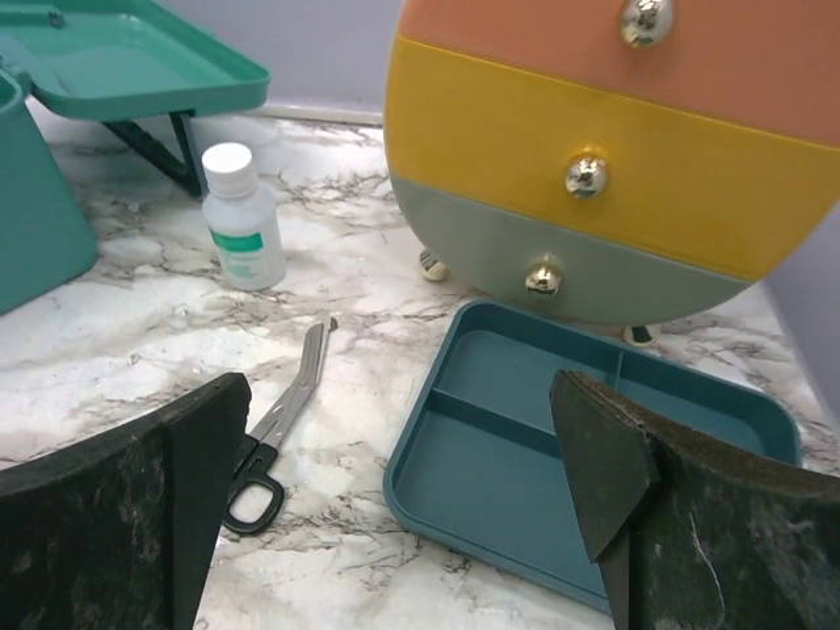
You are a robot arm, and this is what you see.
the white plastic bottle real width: 0.043 meters
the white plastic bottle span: 0.103 meters
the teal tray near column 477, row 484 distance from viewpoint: 0.294 meters
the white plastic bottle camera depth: 0.316 meters
